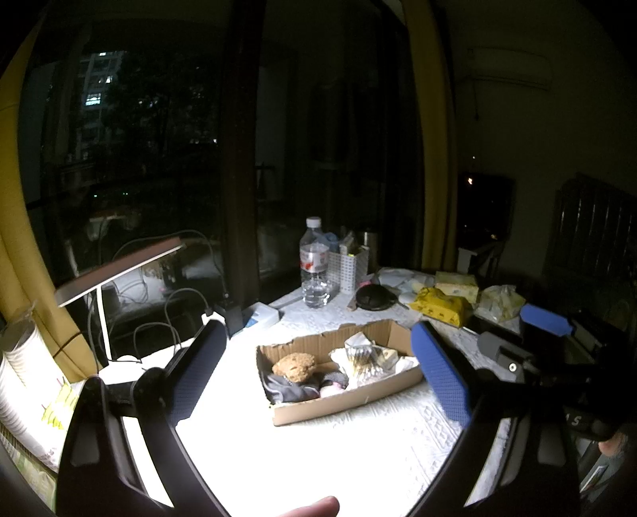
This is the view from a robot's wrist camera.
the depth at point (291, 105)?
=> Roughly 60.0 centimetres
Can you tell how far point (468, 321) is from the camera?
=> Roughly 49.1 centimetres
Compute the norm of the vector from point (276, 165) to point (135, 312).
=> Roughly 52.5 centimetres
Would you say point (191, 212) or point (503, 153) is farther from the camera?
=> Point (503, 153)
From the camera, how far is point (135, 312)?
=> Roughly 46.4 centimetres
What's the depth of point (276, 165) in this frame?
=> Roughly 60.3 centimetres
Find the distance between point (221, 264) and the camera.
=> Roughly 56.9 centimetres
